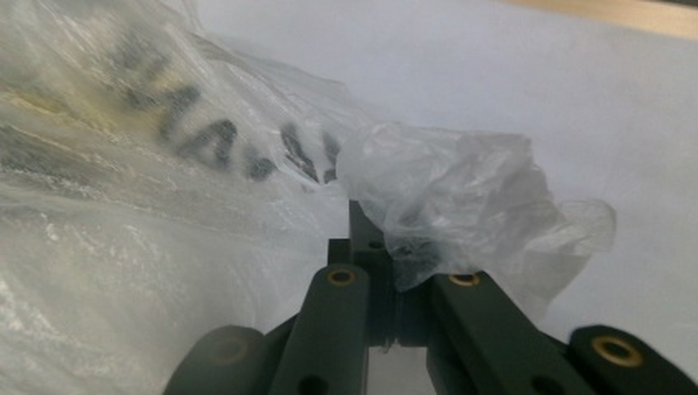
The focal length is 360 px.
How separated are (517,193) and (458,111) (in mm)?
143

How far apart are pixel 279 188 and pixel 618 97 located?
20.7 cm

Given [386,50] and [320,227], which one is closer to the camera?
[320,227]

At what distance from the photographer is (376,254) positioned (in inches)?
3.09

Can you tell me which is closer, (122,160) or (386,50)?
(122,160)

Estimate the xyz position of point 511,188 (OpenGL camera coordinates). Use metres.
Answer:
(0.043, 0.002, -0.095)

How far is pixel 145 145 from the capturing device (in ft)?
0.660

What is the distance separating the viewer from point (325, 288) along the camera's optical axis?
67 millimetres

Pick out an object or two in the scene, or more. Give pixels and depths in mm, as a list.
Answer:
- bag [460, 190]: 94 mm

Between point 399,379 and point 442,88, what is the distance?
179mm

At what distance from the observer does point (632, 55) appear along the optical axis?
0.230 meters

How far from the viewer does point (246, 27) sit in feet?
1.025

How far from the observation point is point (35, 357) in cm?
15.3

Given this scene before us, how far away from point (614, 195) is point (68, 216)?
0.281 metres

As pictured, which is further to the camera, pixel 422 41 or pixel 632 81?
pixel 422 41

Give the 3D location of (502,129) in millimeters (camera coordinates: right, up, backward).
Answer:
(92, 41, -213)

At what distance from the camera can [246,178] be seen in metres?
0.187

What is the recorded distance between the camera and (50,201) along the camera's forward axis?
18.8 centimetres
